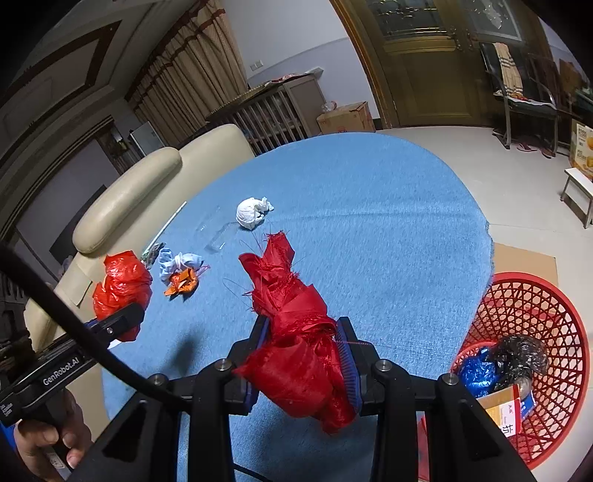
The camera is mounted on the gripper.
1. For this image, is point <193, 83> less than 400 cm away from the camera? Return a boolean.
True
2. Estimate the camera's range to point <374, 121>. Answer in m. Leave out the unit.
2.08
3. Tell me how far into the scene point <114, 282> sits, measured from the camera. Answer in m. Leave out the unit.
0.14
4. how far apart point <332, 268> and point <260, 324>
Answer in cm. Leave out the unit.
16
